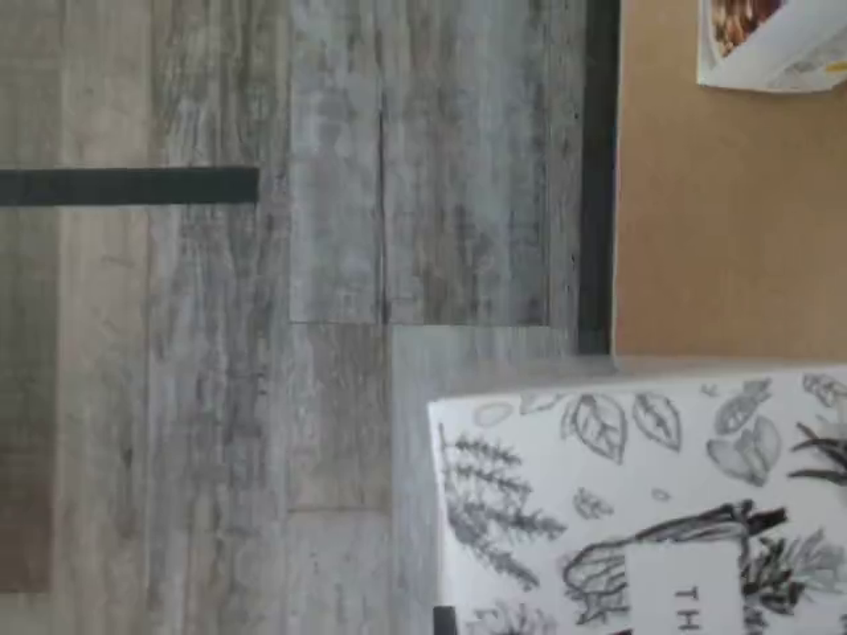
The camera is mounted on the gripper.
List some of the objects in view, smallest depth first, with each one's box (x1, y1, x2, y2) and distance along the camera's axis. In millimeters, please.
- white food box: [697, 0, 847, 93], 289 mm
- brown cardboard box: [614, 0, 847, 357], 338 mm
- black tape strip: [577, 0, 621, 355], 410 mm
- black tape strip: [0, 167, 259, 206], 415 mm

